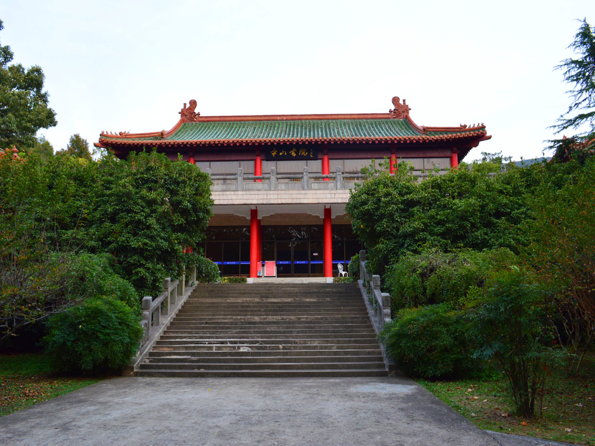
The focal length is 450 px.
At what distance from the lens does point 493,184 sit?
11923 millimetres

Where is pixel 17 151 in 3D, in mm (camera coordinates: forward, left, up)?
(12459, 7825, 2017)

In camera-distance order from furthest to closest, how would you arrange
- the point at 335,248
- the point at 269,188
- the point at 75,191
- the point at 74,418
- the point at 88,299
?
the point at 335,248, the point at 269,188, the point at 75,191, the point at 88,299, the point at 74,418

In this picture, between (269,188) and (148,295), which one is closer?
(148,295)

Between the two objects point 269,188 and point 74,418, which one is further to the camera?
point 269,188

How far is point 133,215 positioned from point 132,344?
12.0 feet

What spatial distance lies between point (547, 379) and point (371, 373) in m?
3.07

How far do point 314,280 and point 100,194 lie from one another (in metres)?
9.06

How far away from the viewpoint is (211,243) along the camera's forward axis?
20.6 meters

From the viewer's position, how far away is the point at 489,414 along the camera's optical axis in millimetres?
5586

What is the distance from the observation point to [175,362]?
9547 millimetres

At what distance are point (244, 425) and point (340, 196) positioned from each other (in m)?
12.4

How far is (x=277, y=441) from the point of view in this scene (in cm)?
462

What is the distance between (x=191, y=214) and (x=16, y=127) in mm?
10857

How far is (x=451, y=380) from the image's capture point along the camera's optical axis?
315 inches

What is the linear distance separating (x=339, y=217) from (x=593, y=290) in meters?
13.8

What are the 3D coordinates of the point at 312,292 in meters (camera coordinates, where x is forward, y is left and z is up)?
(13.74, -0.45, -2.13)

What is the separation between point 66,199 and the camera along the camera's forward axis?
26.2 ft

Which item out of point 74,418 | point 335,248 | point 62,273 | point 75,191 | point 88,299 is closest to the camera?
point 74,418

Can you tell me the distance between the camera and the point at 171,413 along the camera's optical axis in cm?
581

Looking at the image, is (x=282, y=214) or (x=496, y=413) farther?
(x=282, y=214)

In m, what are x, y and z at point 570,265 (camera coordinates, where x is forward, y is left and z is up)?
(6.02, -3.68, -0.58)

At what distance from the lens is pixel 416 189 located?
479 inches
